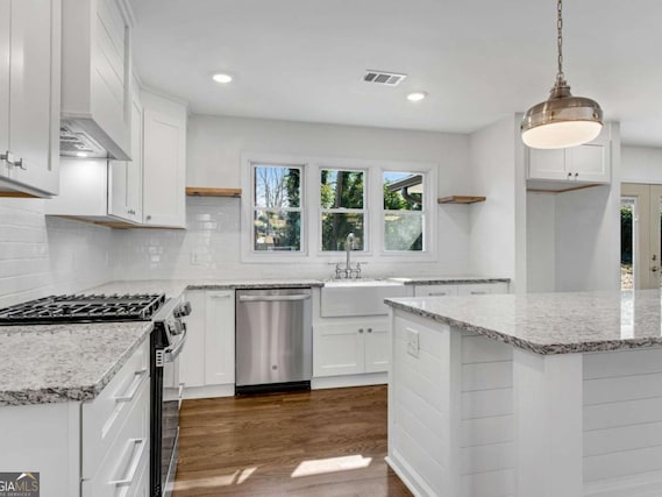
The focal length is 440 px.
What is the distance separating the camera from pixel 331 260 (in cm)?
447

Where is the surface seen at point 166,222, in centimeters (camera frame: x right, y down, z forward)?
(-133, -21, 357)

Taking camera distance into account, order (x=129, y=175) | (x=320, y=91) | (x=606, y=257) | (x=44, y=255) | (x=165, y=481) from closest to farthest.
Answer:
(x=165, y=481) < (x=44, y=255) < (x=129, y=175) < (x=320, y=91) < (x=606, y=257)

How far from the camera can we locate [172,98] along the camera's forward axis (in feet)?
11.9

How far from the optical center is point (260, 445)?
8.78 feet

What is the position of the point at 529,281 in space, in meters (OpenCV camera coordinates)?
(2.27, 0.37, 4.95)

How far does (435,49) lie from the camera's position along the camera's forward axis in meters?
2.81

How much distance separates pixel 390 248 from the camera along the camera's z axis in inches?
186

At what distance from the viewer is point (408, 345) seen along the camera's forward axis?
2.16 m

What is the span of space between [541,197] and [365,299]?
264 cm

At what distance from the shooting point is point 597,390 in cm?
185

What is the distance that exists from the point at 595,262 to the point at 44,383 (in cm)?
495

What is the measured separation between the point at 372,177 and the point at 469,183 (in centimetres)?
115

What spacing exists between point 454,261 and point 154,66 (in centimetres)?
347

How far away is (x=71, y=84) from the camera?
1563 mm

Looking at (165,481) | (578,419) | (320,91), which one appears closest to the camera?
(578,419)

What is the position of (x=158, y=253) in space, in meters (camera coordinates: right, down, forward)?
(-1.57, 0.04, 4.01)

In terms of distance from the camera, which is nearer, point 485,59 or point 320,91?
point 485,59

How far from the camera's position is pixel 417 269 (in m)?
4.73

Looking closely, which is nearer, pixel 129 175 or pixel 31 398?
pixel 31 398

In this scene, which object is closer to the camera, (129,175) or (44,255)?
(44,255)

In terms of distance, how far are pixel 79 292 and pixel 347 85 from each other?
7.93 ft

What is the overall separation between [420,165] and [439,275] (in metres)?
1.21
